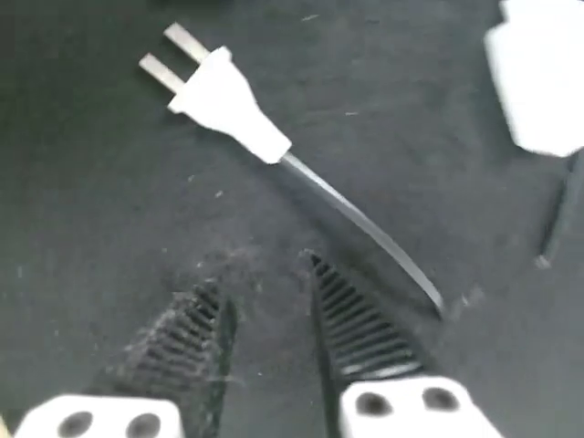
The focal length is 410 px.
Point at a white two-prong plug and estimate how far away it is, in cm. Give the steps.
Position in the image: (217, 98)
Edges: (203, 125), (235, 66)
Apparent size = sqrt((235 - 203)^2 + (125 - 66)^2) = 67 px
True size ≈ 2.3 cm
Depth = focal length * true size / apparent size = 410 * 2.3 / 67 = 14.1 cm
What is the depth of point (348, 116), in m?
0.159
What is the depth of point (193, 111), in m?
0.146
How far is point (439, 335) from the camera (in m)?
0.208
